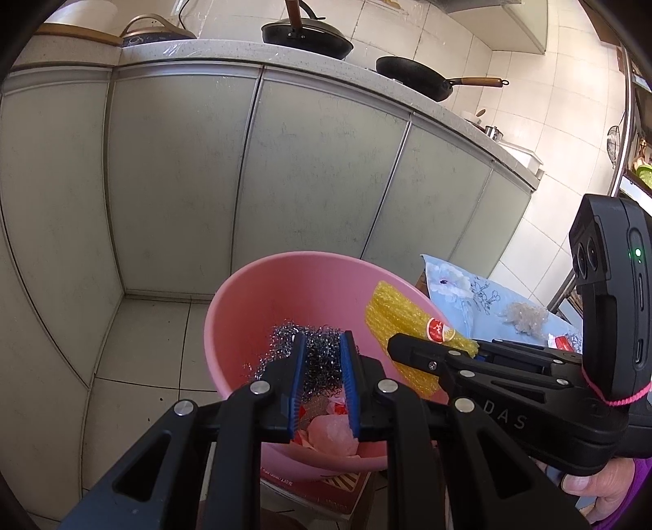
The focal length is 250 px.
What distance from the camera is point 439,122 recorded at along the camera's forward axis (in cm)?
55.5

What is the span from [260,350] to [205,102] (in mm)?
524

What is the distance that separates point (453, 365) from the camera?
0.342 feet

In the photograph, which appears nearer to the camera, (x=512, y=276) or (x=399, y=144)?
(x=399, y=144)

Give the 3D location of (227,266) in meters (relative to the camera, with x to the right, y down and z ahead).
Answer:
(-0.281, -0.031, 0.693)

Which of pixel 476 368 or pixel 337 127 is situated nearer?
pixel 476 368

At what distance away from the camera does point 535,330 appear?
25.9cm

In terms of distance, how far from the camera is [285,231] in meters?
0.675

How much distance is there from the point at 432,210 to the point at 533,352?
0.720 metres

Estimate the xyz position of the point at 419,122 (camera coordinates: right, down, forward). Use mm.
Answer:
(257, -416, 552)

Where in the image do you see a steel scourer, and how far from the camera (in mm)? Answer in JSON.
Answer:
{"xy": [322, 354], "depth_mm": 132}

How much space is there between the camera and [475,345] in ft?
0.428

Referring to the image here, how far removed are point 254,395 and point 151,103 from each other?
2.082ft

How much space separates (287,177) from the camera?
582 millimetres

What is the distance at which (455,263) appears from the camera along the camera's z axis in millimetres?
942

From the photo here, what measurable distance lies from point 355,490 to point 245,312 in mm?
299

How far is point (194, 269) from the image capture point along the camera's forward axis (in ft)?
2.196
